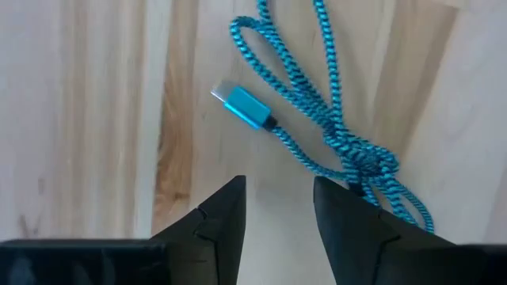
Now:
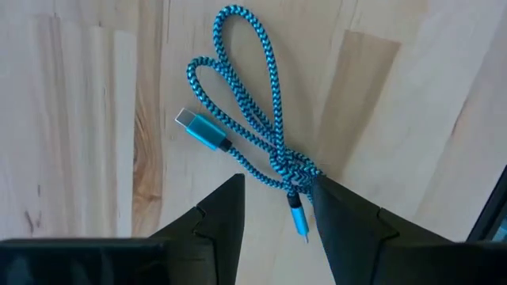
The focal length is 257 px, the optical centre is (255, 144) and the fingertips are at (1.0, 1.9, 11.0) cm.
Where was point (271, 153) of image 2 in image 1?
[326, 129]
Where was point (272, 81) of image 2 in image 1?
[326, 40]
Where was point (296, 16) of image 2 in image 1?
out of view
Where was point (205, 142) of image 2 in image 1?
[246, 119]
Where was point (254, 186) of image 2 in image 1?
[302, 176]
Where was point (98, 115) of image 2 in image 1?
[120, 90]
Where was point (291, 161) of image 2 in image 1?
[351, 137]
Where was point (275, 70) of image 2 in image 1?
[329, 29]
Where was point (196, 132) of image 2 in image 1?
[235, 107]
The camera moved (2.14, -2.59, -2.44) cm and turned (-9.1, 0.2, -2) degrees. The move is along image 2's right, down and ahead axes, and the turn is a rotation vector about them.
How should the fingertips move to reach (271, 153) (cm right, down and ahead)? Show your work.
Match in image 1: (326, 129)
Lens distortion: small
Corrected for the turn = (326, 129) rotated by (9.1, -0.2, 2) degrees = (328, 90)
Shift in y = 90 - 153 = -63 px
Pixels from centre = 90 - 144 = -54 px
Depth = (focal length · move down - pixels from centre · move ahead) / shift = (257 · (-2.59) - (-54) · (-2.44)) / (-63) = (-665.63 - 131.76) / (-63) = -797.39 / (-63) = 12.7 cm
Right of the camera = (x - centre x) · depth / focal length = (271 - 255) · 12.7 / 257 = 0.8 cm
Down from the camera = (y - centre y) · depth / focal length = (153 - 144) · 12.7 / 257 = 0.4 cm
Offset = (right, down, depth) - fingertips = (0.8, 0.4, 12.7) - (1.0, 1.9, 11.0) = (-0.2, -1.5, 1.7) cm
Is that point where the fingertips would close? no
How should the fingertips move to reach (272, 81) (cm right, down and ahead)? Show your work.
Match in image 1: (326, 40)
Lens distortion: small
Corrected for the turn = (326, 40) rotated by (9.1, -0.2, 2) degrees = (335, -8)
Shift in y = -8 - 81 = -89 px
Pixels from centre = -8 - 144 = -152 px
Depth = (focal length · move down - pixels from centre · move ahead) / shift = (257 · (-2.59) - (-152) · (-2.44)) / (-89) = (-665.63 - 370.88) / (-89) = -1036.51 / (-89) = 11.6 cm
Right of the camera = (x - centre x) · depth / focal length = (272 - 255) · 11.6 / 257 = 0.8 cm
Down from the camera = (y - centre y) · depth / focal length = (81 - 144) · 11.6 / 257 = -2.8 cm
Offset = (right, down, depth) - fingertips = (0.8, -2.8, 11.6) - (1.0, 1.9, 11.0) = (-0.2, -4.7, 0.6) cm
Is that point where the fingertips would close? no
